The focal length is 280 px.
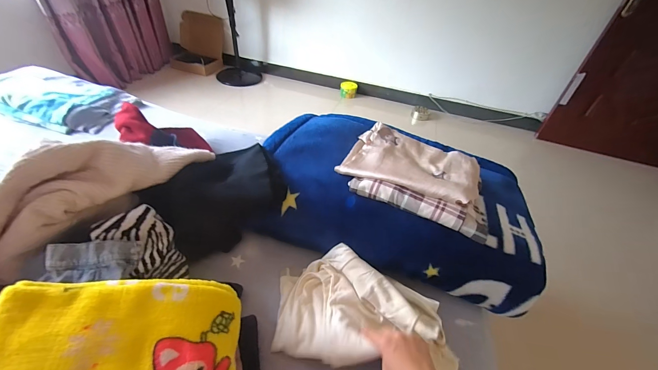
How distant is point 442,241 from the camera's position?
1.815 feet

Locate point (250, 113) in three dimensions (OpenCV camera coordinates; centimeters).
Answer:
(-69.6, -63.3, 251.7)

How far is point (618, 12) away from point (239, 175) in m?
2.383

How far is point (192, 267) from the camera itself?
618mm

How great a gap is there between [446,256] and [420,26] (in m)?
2.401

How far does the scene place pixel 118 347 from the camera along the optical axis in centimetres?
32.6

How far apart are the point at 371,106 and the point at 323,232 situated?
2.139m

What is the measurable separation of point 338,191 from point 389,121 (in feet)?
6.295

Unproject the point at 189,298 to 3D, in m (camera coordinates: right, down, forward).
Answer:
(-0.184, 0.149, 0.374)

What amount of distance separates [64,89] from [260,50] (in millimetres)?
1848

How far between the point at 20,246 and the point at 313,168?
579 mm

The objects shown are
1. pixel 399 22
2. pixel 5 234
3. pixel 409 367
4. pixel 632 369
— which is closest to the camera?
pixel 409 367

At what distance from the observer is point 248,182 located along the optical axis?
61.8 cm

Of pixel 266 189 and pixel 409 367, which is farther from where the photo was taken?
pixel 266 189

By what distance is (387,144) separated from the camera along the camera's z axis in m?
0.734

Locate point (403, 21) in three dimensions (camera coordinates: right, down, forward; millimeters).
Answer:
(613, -1352, 2349)

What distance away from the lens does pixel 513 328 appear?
5.860ft

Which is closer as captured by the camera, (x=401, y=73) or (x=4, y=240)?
(x=4, y=240)

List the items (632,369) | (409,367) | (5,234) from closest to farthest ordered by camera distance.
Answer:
(409,367)
(5,234)
(632,369)

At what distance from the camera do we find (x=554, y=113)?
2.119 m

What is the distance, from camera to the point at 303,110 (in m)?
2.622

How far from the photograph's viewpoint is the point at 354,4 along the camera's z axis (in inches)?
91.09
